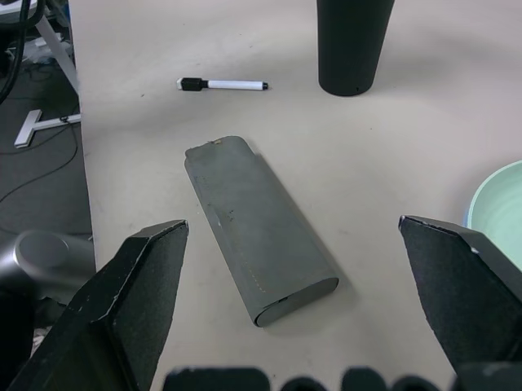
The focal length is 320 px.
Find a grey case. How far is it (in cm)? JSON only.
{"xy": [281, 272], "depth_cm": 19.3}
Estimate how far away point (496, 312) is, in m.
0.06
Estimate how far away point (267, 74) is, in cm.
38.1
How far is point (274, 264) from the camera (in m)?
0.20
